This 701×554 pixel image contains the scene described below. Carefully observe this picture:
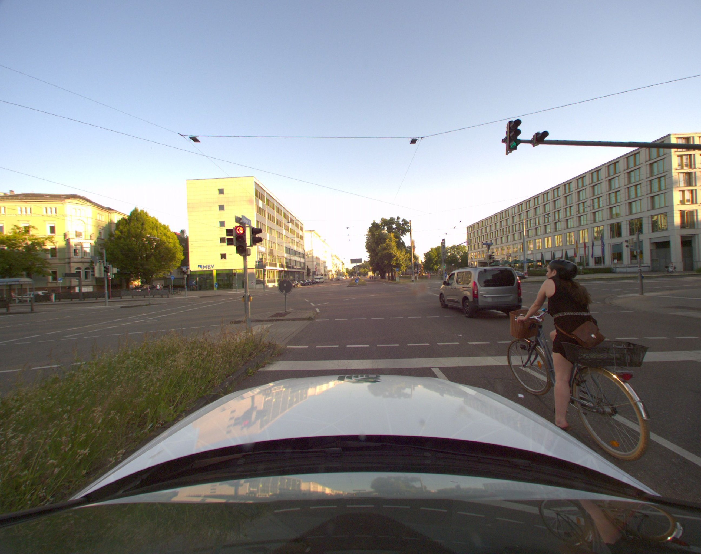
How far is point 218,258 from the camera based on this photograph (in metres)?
53.6

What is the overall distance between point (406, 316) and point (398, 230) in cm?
6076

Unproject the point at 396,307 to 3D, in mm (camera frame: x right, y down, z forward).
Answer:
(1996, 1561, 12746)

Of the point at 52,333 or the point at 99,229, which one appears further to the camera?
the point at 99,229

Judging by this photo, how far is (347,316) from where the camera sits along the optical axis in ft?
34.5

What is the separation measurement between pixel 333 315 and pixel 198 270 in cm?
5304

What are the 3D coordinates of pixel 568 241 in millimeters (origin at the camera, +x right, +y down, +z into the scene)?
(53891, -8477, 66245)

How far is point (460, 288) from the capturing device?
1015cm

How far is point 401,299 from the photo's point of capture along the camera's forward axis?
17.0 m

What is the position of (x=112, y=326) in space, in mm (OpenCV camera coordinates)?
(-10534, 2199, 11387)

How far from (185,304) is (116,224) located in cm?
4109

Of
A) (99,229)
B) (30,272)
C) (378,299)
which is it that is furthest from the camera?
(99,229)

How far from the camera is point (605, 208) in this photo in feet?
183

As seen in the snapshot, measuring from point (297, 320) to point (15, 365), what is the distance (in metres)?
6.81

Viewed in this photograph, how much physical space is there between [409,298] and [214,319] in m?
11.4

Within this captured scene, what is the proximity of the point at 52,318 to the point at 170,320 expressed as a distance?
381 inches

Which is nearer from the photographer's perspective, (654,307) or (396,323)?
(396,323)

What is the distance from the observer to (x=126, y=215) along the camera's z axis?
2136 inches

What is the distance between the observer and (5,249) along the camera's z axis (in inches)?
1662

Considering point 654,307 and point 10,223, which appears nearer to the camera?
point 654,307

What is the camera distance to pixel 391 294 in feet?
66.4

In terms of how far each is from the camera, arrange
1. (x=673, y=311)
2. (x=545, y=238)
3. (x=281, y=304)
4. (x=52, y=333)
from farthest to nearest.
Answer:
(x=545, y=238), (x=281, y=304), (x=52, y=333), (x=673, y=311)

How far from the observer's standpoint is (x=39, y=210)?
142 ft
